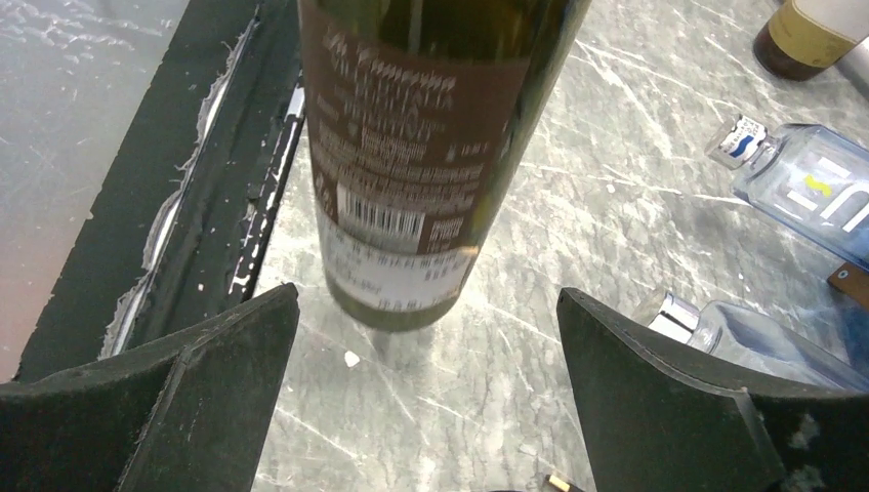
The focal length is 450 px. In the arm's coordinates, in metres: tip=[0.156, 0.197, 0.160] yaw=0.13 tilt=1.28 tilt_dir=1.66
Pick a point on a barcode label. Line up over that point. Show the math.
Barcode label: at (395, 220)
Where the gripper would land: (415, 329)
Gap right in the image ≈ -0.012 m
Gap up in the image ≈ 0.020 m
Image right, in the arm's axes = (cos(yaw), sin(yaw)) = (cos(0.13), sin(0.13)) = (0.992, 0.130)
Image up, in the arm's axes = (-sin(yaw), cos(yaw)) = (-0.130, 0.992)
Move = gap right · image right + gap up · image up = -0.012 · (0.992, 0.130) + 0.020 · (-0.130, 0.992) = (-0.015, 0.018) m
Target = tip + move = (0.156, 0.197) + (-0.015, 0.018) = (0.141, 0.215) m
Length of the move = √((-0.015)² + 0.018²) = 0.023 m
Lined up already (within 0.02 m)? 0.023 ≥ 0.02, so no
